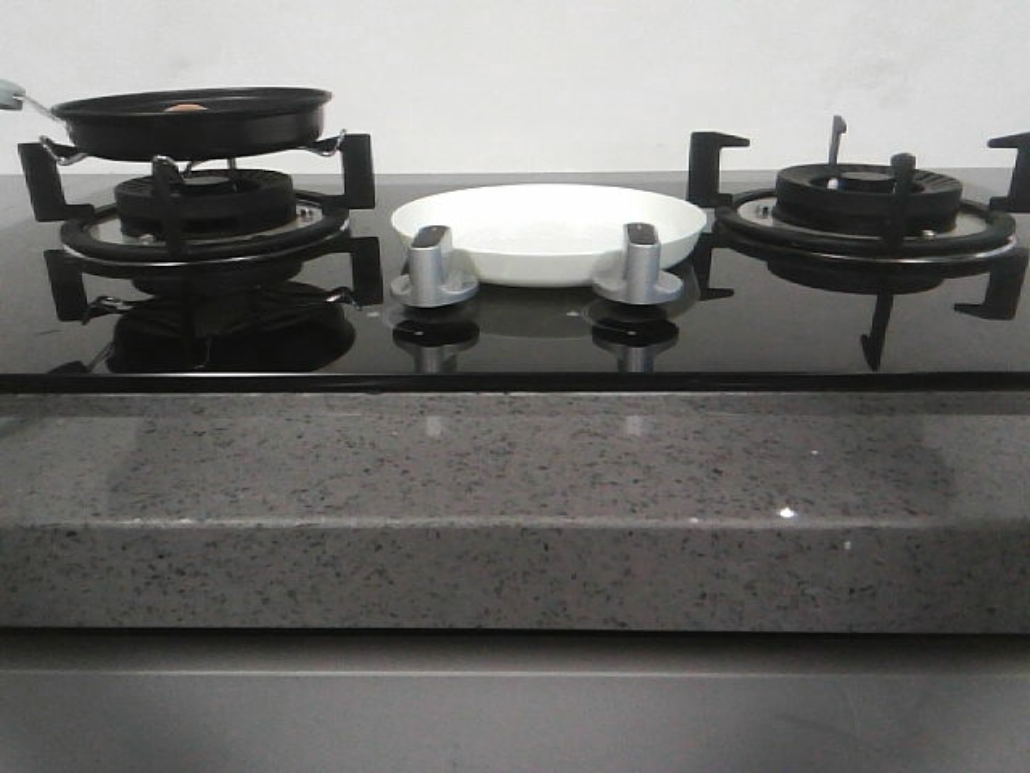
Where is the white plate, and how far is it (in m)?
(556, 242), 0.272 m
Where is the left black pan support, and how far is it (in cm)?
(322, 240), 49.2 cm
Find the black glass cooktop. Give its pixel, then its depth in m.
(372, 313), 0.837 m
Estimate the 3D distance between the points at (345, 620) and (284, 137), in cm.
32.3
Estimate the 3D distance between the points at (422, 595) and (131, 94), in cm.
71.5
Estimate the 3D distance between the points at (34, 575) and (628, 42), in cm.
67.6
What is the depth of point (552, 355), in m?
0.86
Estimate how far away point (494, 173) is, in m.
0.79
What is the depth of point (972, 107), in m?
0.76
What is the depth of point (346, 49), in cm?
74.9
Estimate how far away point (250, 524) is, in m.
0.23
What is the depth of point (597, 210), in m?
0.54
